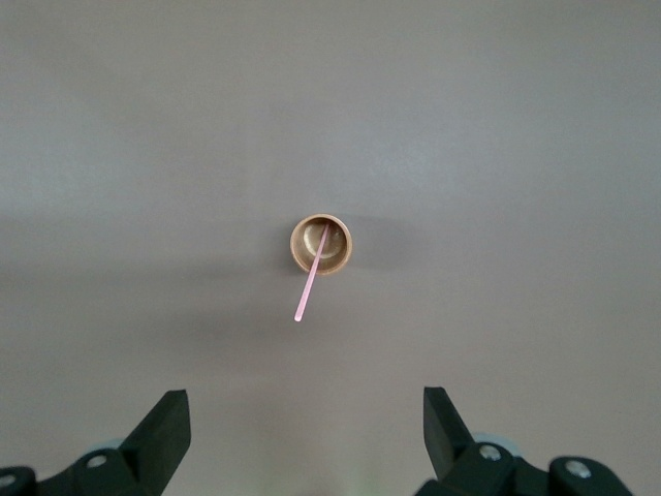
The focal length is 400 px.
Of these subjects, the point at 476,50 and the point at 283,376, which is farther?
the point at 283,376

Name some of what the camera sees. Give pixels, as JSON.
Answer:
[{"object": "stick", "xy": [308, 286]}]

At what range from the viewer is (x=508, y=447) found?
0.69 metres

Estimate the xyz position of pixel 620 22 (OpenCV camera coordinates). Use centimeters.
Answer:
(43.5, -34.4, 60.1)

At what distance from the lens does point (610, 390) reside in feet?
2.21

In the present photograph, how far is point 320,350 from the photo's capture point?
0.67 meters

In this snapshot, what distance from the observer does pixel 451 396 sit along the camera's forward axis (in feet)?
2.23

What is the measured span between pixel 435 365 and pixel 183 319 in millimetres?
430

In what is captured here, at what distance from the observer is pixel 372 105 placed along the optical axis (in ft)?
2.04

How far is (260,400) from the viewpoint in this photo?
0.69 m

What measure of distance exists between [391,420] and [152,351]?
0.43 meters

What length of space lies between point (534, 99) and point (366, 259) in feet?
1.19

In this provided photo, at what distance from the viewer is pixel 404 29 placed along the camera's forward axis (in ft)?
1.99

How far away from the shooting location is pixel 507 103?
2.025 ft

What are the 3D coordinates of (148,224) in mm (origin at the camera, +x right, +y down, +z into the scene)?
(-301, -41, 649)

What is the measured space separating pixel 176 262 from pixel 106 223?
0.424 ft

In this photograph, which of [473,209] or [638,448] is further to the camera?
[638,448]
